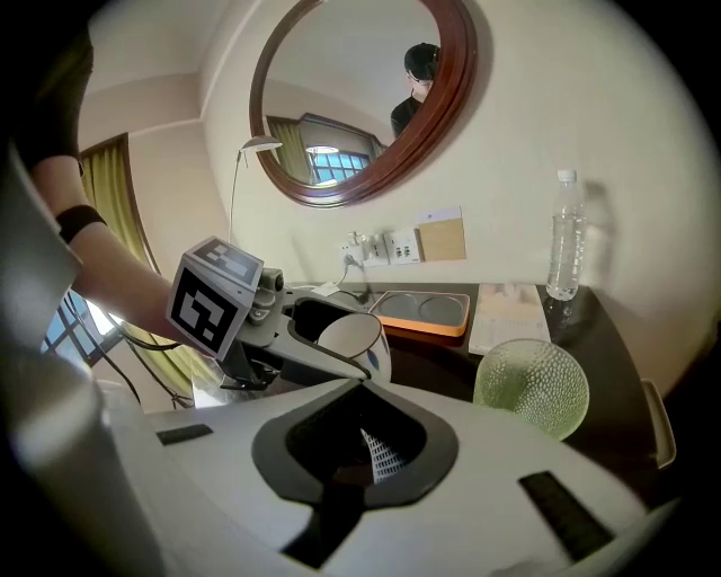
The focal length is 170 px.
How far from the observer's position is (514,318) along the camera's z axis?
0.688 ft

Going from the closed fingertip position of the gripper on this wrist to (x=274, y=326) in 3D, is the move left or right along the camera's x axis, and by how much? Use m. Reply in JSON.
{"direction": "left", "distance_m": 0.071}

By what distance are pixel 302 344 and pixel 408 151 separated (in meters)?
0.386

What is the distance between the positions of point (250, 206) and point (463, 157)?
38.73 inches

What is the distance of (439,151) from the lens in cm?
26.9

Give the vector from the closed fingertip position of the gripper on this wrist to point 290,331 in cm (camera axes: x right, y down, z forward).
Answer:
(-5.9, -1.7, 3.6)

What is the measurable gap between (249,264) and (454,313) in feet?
0.966

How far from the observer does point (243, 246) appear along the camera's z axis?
41.76 inches

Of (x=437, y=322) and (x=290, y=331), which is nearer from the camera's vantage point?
(x=290, y=331)

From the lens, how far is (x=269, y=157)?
500 millimetres

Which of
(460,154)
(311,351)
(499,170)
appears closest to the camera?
(311,351)

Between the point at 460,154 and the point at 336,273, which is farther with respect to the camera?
the point at 336,273

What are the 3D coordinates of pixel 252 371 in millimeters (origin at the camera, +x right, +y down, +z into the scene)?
(-93, 66, 119)

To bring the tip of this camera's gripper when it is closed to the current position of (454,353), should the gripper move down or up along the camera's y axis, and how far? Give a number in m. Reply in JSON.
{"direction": "down", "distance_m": 0.035}

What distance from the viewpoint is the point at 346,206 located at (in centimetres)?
46.3

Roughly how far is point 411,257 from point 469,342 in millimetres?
259

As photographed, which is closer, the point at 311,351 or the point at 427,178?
the point at 311,351

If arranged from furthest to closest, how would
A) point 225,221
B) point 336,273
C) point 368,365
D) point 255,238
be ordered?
1. point 225,221
2. point 255,238
3. point 336,273
4. point 368,365

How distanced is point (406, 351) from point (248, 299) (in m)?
0.228

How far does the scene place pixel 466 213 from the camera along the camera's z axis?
0.305 m

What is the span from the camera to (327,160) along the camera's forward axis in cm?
40.7

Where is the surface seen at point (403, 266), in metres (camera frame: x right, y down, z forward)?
(0.109, -0.070, 0.456)

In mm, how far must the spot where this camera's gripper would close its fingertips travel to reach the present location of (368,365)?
55

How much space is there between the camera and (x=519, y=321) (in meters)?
0.200

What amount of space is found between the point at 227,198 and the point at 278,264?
2.235ft

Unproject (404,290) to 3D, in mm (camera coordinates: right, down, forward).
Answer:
(109, -5, 444)

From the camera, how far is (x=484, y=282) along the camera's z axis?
13.76 inches
